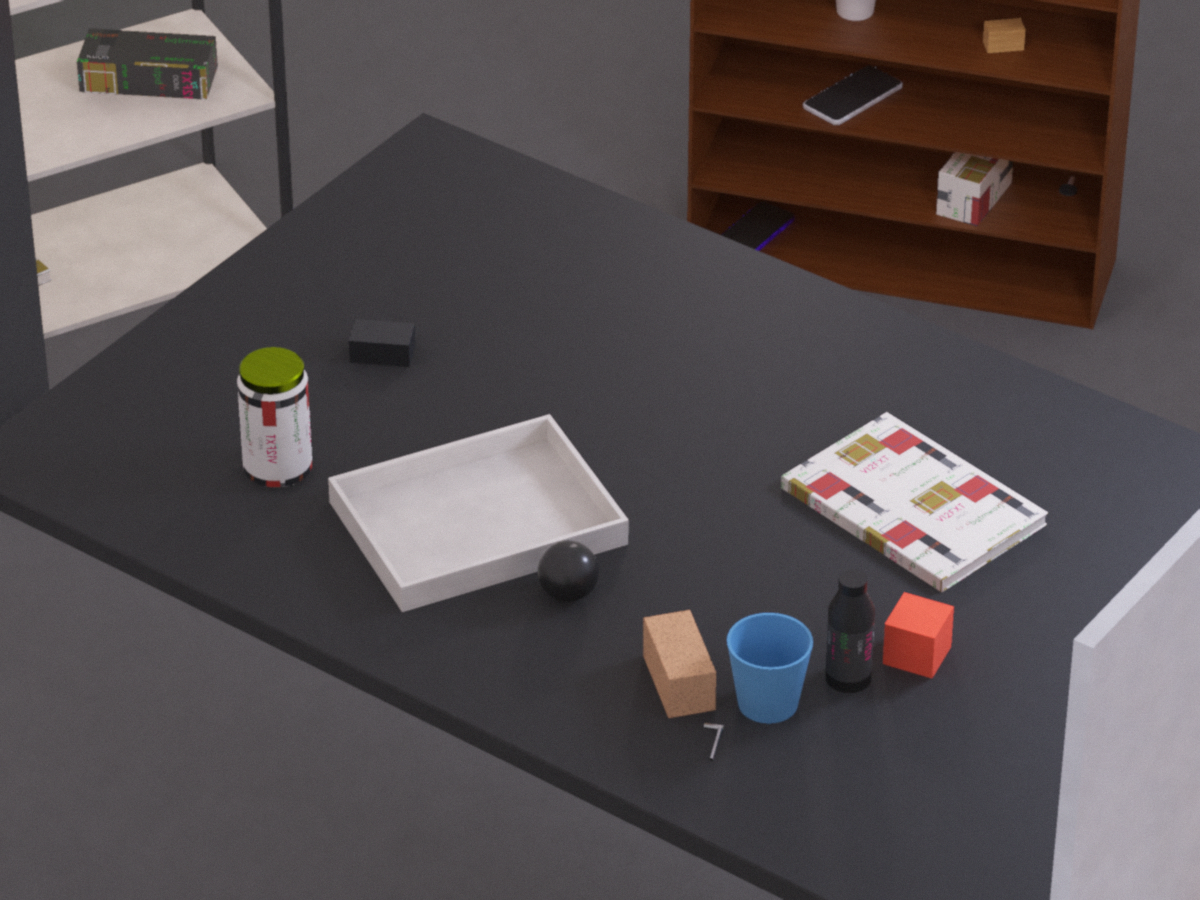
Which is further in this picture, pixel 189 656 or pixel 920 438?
pixel 189 656

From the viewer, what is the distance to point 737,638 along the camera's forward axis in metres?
4.44

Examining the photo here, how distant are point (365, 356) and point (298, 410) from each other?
9.77 inches

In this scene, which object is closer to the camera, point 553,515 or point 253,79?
point 553,515

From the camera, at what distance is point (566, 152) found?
6.84 meters

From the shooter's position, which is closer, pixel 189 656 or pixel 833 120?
pixel 189 656

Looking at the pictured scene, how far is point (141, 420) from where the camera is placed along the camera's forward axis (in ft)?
15.92

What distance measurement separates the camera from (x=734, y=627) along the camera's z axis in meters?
4.43

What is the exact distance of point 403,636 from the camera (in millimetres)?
4556

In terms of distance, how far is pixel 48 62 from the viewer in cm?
650.0

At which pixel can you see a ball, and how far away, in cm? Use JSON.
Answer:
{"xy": [568, 571], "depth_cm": 455.6}

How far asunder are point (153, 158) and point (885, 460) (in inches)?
92.97

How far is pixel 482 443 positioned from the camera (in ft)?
15.67

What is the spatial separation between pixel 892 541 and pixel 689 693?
0.35 m

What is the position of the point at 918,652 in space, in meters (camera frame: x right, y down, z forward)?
(0.338, 0.215, 4.489)

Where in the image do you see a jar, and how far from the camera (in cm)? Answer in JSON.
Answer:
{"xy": [274, 417], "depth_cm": 468.6}

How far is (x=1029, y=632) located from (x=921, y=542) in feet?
0.56

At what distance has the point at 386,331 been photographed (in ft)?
16.17

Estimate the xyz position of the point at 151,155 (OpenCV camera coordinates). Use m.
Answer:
(-0.725, -0.476, 6.835)
